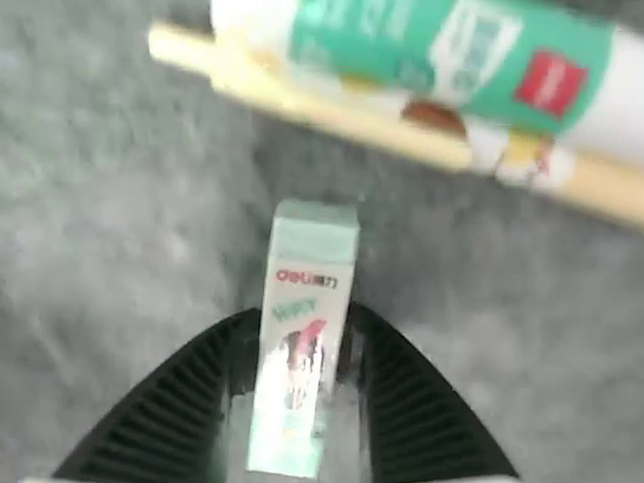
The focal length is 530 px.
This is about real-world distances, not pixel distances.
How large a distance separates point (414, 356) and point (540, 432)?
4.7cm

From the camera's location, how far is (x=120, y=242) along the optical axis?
0.118 m

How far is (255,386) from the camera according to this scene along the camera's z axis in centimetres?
11.0

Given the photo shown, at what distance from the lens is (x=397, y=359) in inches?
4.23

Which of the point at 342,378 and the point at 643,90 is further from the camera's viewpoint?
the point at 342,378

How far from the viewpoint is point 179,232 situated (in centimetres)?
11.6

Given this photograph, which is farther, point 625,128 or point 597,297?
point 597,297

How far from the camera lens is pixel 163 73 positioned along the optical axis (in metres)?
0.103

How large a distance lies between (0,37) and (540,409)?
13.9 cm

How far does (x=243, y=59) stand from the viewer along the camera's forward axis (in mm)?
96

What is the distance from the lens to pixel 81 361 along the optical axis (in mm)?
129

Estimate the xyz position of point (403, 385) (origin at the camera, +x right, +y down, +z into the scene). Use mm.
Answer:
(15, 27, 100)

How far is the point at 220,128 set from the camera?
0.107 m

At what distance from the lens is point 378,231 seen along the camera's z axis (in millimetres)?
115

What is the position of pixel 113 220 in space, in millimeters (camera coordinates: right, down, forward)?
(-45, -4, 116)

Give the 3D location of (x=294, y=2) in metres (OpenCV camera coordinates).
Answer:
(-0.004, -0.039, 0.086)

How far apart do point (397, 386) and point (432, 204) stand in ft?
0.124

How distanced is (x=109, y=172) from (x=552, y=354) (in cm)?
10.5

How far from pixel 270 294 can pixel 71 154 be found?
50 mm

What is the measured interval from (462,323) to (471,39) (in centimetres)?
6.2

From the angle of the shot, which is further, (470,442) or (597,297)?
(597,297)
